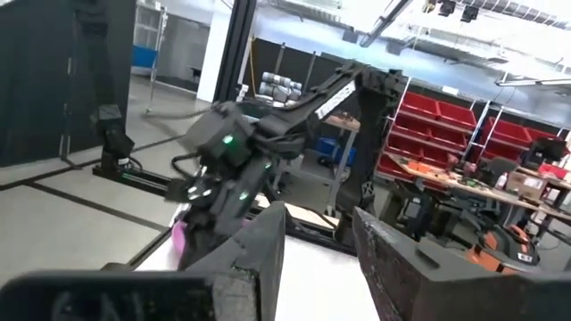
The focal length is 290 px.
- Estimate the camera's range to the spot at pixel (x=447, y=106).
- 381.2 centimeters
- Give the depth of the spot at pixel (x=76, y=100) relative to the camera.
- 239.7 centimeters
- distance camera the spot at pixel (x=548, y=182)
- 300.4 centimeters
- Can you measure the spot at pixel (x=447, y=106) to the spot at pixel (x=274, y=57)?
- 251.8 centimeters
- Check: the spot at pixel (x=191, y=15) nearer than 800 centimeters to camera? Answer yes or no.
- yes
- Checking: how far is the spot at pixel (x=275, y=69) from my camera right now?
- 432.9 centimeters
